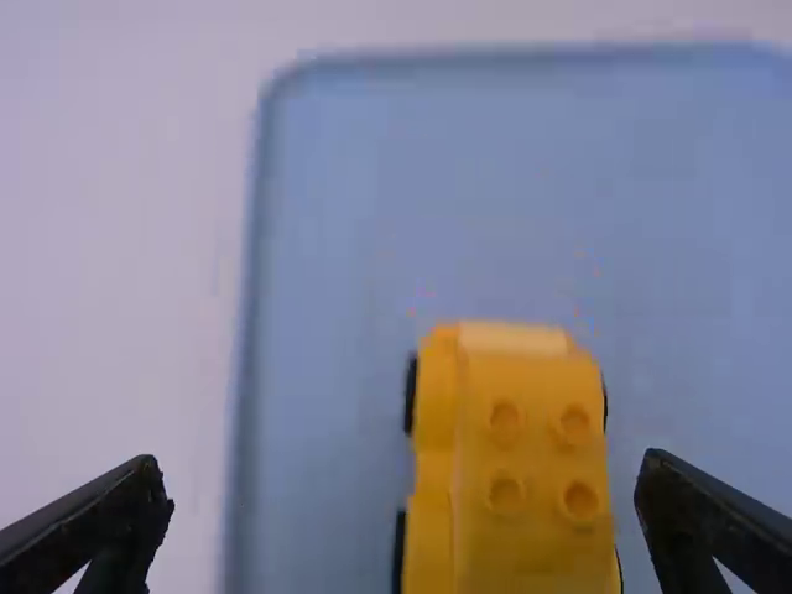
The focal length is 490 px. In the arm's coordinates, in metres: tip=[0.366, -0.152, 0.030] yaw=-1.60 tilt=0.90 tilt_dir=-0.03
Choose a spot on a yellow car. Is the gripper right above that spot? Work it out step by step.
Yellow car: at (533, 477)
Going straight down, the gripper lands at: (402, 496)
Offset right in the picture ≈ 0.028 m
Offset up in the picture ≈ 0.001 m
Picture right, in the arm's axes = (cos(yaw), sin(yaw)) = (cos(-1.60), sin(-1.60)) = (-0.029, -1.000)
Picture up, in the arm's axes = (-sin(yaw), cos(yaw)) = (1.000, -0.029)
Move = offset right × picture right + offset up × picture up = 0.028 × (-0.029, -1.000) + 0.001 × (1.000, -0.029) = (0.000, -0.028) m
Goal = tip + move = (0.366, -0.152) + (0.000, -0.028) = (0.366, -0.180) m
Length of the move = √(0.000² + (-0.028)²) = 0.028 m
Lined up (within 0.02 m)? 0.028 ≥ 0.02, so no
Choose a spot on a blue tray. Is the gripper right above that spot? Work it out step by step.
Blue tray: at (359, 172)
Going straight down, the gripper lands at: (402, 496)
Offset right in the picture ≈ -0.017 m
Offset up in the picture ≈ 0.131 m
Picture right, in the arm's axes = (cos(yaw), sin(yaw)) = (cos(-1.60), sin(-1.60)) = (-0.029, -1.000)
Picture up, in the arm's axes = (-sin(yaw), cos(yaw)) = (1.000, -0.029)
Move = offset right × picture right + offset up × picture up = -0.017 × (-0.029, -1.000) + 0.131 × (1.000, -0.029) = (0.131, 0.013) m
Goal = tip + move = (0.366, -0.152) + (0.131, 0.013) = (0.497, -0.139) m
Length of the move = √(0.131² + 0.013²) = 0.132 m
Lined up (within 0.02 m)? 0.132 ≥ 0.02, so no
